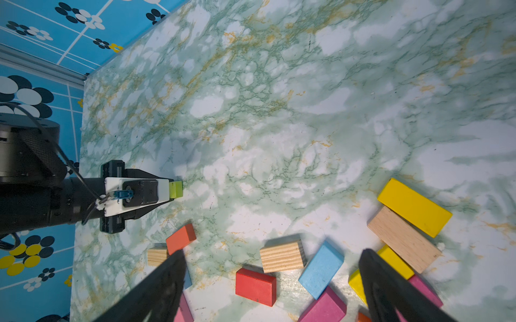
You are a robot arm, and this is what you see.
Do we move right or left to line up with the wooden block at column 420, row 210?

right

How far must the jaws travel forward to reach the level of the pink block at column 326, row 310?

1.9in

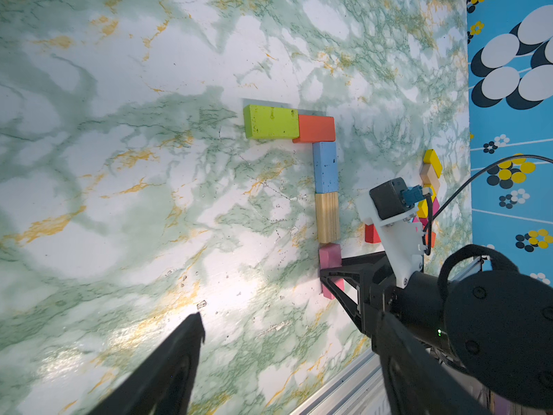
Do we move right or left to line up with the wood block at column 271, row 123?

left

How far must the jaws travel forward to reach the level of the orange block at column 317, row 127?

8.8in

